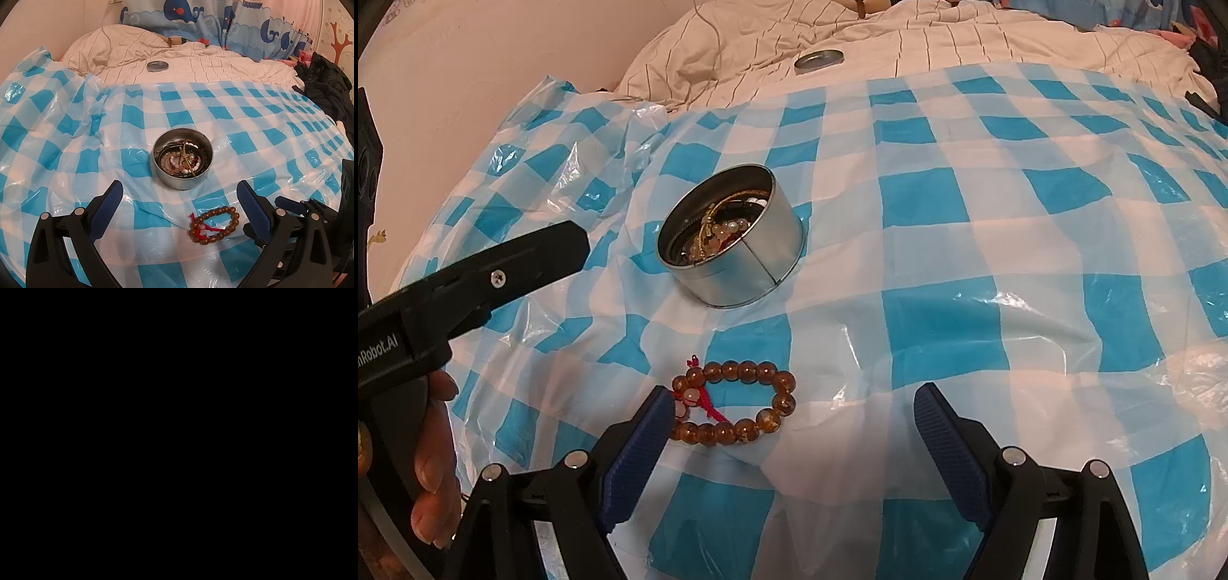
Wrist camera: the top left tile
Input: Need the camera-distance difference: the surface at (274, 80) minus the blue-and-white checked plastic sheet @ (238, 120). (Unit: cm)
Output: 28.6
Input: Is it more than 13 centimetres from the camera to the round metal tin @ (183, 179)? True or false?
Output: True.
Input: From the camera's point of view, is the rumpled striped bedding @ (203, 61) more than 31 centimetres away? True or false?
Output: True.
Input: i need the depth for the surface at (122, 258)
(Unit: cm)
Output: 13.0
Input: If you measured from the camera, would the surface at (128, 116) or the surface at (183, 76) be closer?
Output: surface at (128, 116)
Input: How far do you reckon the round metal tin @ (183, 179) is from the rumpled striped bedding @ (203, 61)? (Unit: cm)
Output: 67.9
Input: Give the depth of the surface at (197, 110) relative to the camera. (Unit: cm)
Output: 35.8
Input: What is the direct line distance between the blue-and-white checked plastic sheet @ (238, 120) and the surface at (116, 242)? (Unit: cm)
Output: 35.9
